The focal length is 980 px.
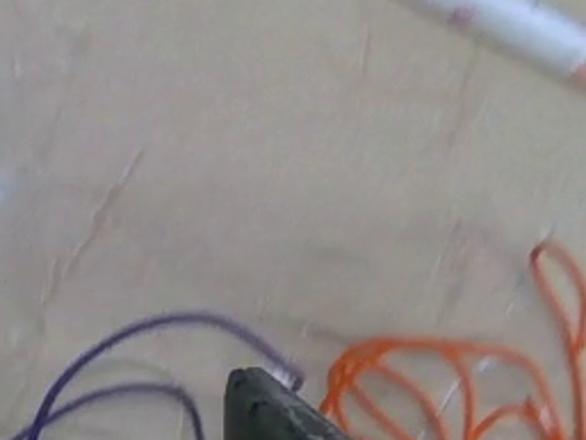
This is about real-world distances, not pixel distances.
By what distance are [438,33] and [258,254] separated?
0.073 meters

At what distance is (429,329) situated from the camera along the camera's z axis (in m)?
0.258

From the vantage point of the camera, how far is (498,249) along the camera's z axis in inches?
10.40

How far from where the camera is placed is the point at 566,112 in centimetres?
27.1

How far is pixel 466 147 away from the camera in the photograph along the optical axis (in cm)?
26.2

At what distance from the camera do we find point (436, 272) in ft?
0.848

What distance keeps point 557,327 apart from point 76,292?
12.4 centimetres

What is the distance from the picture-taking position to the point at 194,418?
23.7 centimetres

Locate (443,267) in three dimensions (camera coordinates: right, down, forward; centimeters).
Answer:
(3.6, 1.2, 25.9)

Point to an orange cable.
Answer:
[511, 434]

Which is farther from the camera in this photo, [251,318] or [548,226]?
[548,226]

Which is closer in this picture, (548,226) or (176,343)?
(176,343)

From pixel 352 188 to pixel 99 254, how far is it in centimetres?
6.5

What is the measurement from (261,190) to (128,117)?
3.7cm

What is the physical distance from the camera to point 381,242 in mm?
254

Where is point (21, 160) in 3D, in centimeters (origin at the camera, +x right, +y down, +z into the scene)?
(-6.4, -1.4, 22.4)

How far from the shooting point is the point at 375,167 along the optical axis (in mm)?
253
